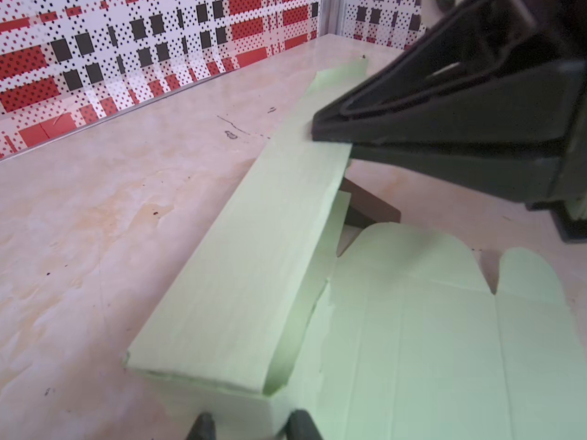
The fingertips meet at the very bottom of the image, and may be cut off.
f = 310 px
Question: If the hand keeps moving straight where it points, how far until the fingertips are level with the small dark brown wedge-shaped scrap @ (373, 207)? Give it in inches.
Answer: 7.0 inches

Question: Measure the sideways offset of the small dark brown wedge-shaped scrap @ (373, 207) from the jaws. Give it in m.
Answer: 0.101 metres right

